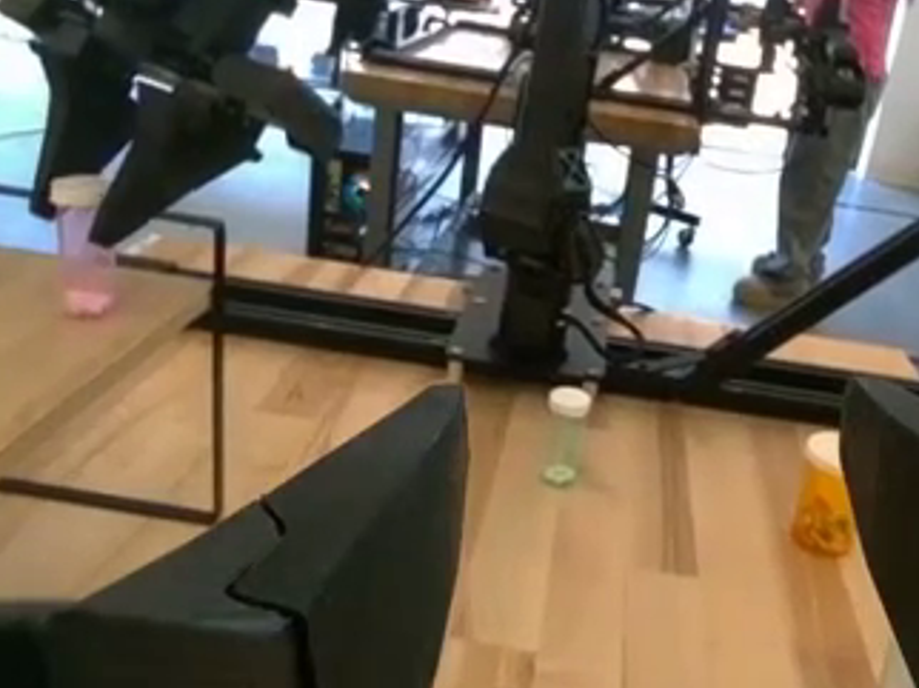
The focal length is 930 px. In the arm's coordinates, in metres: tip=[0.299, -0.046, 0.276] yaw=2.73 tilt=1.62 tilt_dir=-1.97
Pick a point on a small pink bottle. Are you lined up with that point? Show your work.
Small pink bottle: at (84, 255)
Where the gripper would land if lowered vertically: below the picture
Gap right in the picture: about -0.221 m
Gap up in the picture: about 0.305 m
Picture right, in the arm's axes = (cos(yaw), sin(yaw)) = (cos(2.73), sin(2.73)) = (-0.916, 0.400)
Picture up, in the arm's axes = (-sin(yaw), cos(yaw)) = (-0.400, -0.916)
Move = gap right * picture right + gap up * picture up = -0.221 * (-0.916, 0.400) + 0.305 * (-0.400, -0.916) = (0.080, -0.368) m
Target = tip + move = (0.299, -0.046) + (0.080, -0.368) = (0.379, -0.414) m
Length of the move = sqrt(0.080^2 + (-0.368)^2) = 0.377 m
Lined up (within 0.02 m)? 0.377 >= 0.02, so no
